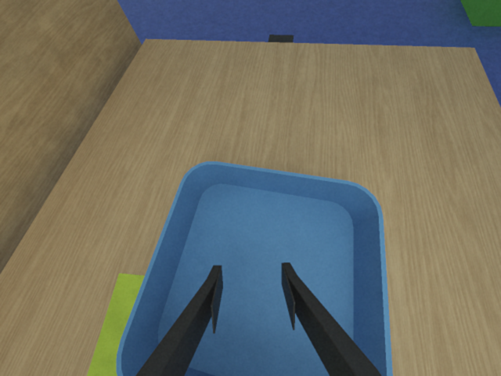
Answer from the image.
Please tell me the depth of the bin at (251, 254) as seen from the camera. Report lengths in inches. The bin at (251, 254) sits about 12.7in away.
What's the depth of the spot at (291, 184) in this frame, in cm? The camera is 31.7cm from the spot at (291, 184).
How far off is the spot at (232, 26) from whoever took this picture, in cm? Looks like 194.0cm.
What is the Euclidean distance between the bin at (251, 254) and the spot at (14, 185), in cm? Just about 49.6cm.
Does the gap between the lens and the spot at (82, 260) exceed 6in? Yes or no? yes
